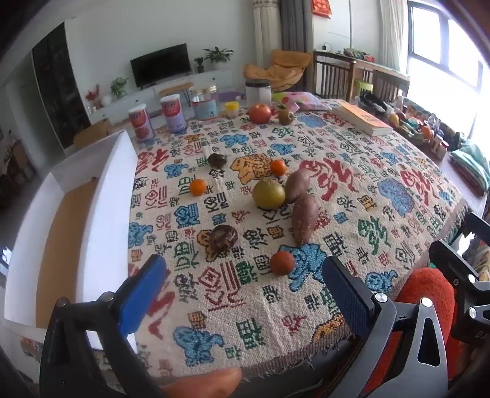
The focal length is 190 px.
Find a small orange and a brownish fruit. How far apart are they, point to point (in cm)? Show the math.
Small orange: at (198, 185), depth ≈ 34.2 cm
Brownish fruit: at (283, 261), depth ≈ 22.4 cm
Offset across the image ≈ 16.9 cm
Depth offset = 34.2 − 22.4 = 11.8 cm
Distance = √(offset across the image² + depth offset²) = √(16.9² + 11.8²) = 20.6 cm
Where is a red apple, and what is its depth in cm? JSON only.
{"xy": [259, 112], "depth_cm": 51.4}
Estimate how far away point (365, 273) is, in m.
0.216
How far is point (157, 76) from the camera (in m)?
2.156
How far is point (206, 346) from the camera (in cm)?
17.7
